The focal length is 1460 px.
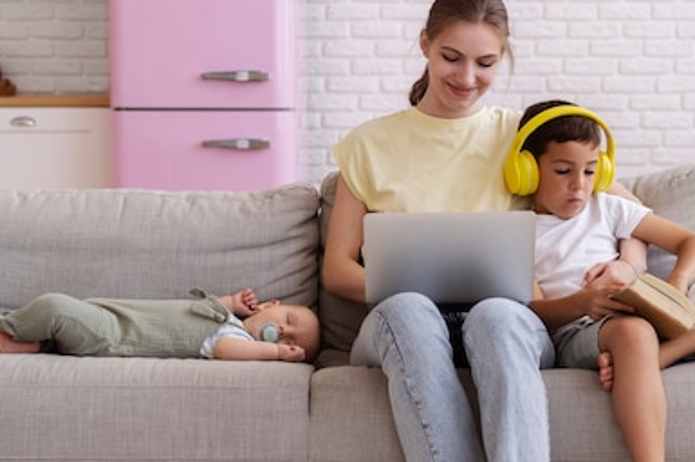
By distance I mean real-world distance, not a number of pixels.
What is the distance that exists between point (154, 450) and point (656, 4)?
11.8 ft

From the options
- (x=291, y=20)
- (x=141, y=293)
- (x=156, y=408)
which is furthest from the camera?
(x=291, y=20)

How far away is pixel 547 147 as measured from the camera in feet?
9.67

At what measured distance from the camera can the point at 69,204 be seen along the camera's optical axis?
11.0ft

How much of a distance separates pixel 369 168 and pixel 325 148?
8.78 ft

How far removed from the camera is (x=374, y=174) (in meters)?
3.04

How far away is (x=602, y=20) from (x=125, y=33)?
1826 mm

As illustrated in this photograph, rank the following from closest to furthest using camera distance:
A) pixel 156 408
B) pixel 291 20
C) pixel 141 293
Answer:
pixel 156 408 → pixel 141 293 → pixel 291 20

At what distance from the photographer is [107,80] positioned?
19.0ft

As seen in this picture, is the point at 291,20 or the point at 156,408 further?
the point at 291,20

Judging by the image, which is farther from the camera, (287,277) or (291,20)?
(291,20)

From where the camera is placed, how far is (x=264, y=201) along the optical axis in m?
3.33

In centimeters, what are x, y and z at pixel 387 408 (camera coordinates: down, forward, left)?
(32, 264, -7)

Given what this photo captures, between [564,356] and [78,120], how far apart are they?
295 centimetres

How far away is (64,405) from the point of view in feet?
8.81

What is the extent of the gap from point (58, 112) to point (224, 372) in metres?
2.80

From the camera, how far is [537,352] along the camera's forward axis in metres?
2.59

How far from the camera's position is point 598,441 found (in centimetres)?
262

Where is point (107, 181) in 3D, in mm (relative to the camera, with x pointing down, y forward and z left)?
(-178, 5302, 865)

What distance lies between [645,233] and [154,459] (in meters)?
1.11

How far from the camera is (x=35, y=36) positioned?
579cm

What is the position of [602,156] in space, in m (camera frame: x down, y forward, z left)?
(-0.15, 2.99, -0.52)

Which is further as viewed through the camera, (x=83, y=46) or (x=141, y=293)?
(x=83, y=46)
